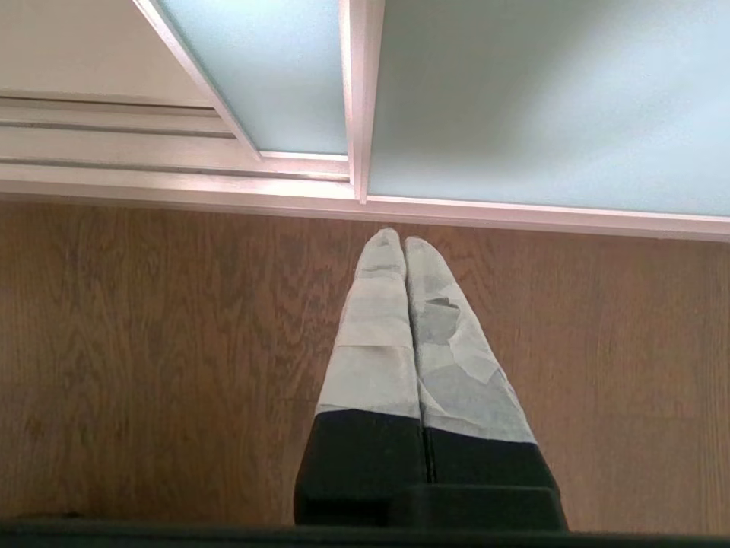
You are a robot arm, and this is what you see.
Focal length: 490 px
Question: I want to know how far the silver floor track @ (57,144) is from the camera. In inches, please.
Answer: 20.4

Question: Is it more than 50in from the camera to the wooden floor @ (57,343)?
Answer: No.

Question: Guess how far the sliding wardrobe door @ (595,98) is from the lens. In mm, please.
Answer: 292

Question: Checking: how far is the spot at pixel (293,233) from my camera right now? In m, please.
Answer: 0.592

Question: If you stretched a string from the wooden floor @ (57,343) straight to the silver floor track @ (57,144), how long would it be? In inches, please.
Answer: 9.3

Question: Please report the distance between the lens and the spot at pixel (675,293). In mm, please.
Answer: 617

